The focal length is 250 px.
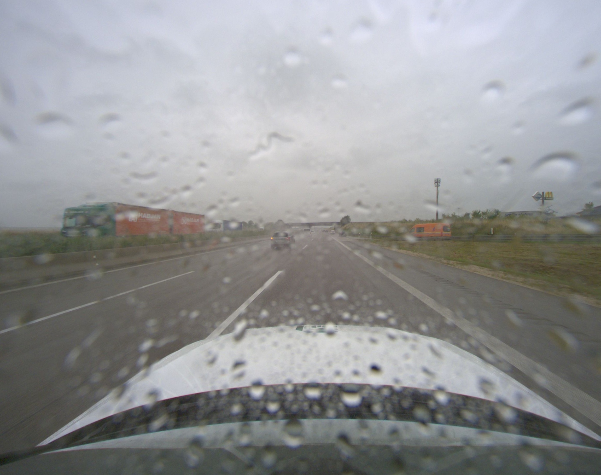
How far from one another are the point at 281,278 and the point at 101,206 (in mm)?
22784

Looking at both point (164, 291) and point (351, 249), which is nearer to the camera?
point (164, 291)

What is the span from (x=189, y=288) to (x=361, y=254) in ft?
34.9

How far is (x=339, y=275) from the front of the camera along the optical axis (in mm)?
8447

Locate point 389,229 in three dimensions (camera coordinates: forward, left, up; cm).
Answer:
(5867, -2119, 192)

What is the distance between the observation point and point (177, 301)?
5.87 m

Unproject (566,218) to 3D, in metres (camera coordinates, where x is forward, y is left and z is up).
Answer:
(45.82, -51.09, 3.50)

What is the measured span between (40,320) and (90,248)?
849 cm

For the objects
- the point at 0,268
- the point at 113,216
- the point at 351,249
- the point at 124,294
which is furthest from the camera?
the point at 113,216

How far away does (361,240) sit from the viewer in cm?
3585

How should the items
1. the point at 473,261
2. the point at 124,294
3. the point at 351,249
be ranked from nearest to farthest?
1. the point at 124,294
2. the point at 473,261
3. the point at 351,249

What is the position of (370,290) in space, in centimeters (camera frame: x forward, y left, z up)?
(628, -177, -131)

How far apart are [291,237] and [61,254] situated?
14.7 meters

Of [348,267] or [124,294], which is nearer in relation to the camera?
[124,294]

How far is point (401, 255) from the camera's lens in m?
14.2

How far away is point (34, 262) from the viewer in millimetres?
9365

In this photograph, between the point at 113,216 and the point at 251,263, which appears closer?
the point at 251,263

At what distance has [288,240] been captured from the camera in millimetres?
19807

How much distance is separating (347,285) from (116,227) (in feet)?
73.7

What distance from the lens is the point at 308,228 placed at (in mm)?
54298

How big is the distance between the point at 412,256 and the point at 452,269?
14.9 ft

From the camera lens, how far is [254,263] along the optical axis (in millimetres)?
12151

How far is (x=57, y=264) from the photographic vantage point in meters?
10.2
